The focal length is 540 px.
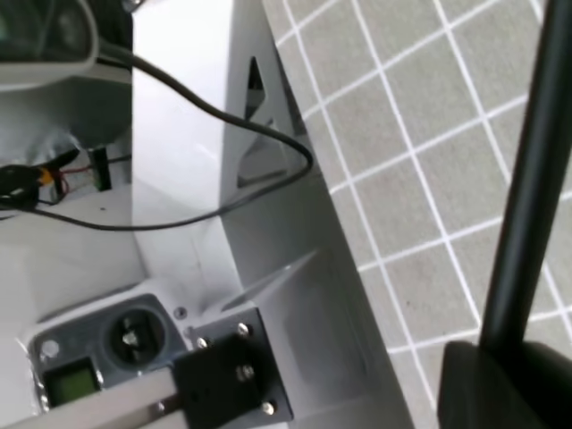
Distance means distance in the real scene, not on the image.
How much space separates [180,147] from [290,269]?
0.148 metres

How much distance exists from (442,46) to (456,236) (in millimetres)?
98

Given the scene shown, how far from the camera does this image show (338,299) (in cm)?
56.9

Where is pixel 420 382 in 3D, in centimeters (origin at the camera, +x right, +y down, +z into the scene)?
(8.0, 8.5, 30.4)

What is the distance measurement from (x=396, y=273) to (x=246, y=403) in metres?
0.128

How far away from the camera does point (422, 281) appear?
0.978ft

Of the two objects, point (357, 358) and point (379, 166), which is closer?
point (379, 166)

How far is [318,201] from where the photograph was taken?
2.006ft

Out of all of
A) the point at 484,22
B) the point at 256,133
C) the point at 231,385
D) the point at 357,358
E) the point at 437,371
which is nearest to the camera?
the point at 484,22

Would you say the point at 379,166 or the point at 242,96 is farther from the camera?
the point at 242,96

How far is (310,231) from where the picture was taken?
596 millimetres

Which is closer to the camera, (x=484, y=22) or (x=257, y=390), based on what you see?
(x=484, y=22)

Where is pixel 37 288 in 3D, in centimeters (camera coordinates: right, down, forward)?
(-24.0, 5.8, 55.0)

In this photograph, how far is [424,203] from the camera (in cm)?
29.3

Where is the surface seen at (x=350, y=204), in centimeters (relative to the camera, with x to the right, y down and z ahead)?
(4.4, -1.6, 32.0)

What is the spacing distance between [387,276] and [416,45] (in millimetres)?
126

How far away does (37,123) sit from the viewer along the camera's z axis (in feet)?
3.477

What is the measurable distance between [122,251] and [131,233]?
2.1 centimetres

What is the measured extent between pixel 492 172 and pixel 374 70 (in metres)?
0.086

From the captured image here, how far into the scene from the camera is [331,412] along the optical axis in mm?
498

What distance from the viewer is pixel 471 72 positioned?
27.2 cm

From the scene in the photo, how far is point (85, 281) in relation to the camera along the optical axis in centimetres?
55.1

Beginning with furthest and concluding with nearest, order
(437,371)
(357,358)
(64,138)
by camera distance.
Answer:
1. (64,138)
2. (357,358)
3. (437,371)
